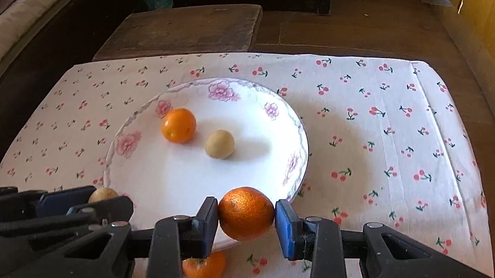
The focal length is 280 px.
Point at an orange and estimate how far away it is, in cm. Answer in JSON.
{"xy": [245, 212], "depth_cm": 13.2}
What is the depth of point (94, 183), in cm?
26.5
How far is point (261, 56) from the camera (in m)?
0.349
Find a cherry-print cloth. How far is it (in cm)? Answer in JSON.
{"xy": [392, 157], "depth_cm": 24.4}
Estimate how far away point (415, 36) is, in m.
0.791
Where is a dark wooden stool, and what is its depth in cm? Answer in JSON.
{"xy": [199, 28], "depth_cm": 43.0}
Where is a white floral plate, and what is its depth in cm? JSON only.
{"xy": [166, 178], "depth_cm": 25.8}
